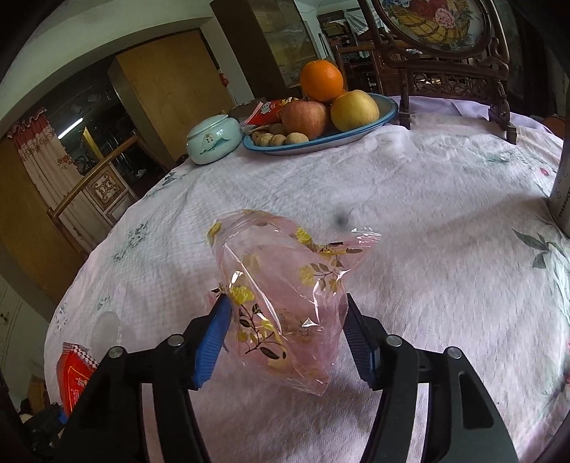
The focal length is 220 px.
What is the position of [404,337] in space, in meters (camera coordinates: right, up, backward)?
(0.067, -0.053, -0.103)

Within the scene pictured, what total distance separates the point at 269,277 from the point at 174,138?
212.1 cm

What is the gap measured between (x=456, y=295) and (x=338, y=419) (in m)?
0.102

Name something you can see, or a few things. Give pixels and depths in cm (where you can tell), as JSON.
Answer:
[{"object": "blue-rimmed fruit plate", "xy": [356, 134], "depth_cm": 27.3}, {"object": "pale ceramic jar", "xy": [212, 142], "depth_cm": 40.9}, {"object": "crumpled pink transparent bag", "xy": [285, 289]}, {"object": "grey tumbler", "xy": [561, 192]}, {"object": "cup", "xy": [105, 329]}, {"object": "red wrapper", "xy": [77, 374]}]

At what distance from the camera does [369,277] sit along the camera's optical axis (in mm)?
139

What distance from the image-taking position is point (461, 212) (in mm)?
143

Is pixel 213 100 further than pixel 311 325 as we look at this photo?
Yes

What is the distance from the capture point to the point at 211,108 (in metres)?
1.921

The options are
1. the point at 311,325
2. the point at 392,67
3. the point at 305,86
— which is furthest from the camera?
the point at 392,67

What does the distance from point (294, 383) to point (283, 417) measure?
32 mm

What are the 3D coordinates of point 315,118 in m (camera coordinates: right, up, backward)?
(0.045, 0.194, -0.302)

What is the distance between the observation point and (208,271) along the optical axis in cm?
19.9

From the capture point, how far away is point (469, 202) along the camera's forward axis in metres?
0.146

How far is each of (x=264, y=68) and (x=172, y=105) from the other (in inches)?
38.48

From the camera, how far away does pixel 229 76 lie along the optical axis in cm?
187.4

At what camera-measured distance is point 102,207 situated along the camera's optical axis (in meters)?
0.674

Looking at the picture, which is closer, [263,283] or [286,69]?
[263,283]

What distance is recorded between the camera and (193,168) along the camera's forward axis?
47.1 centimetres
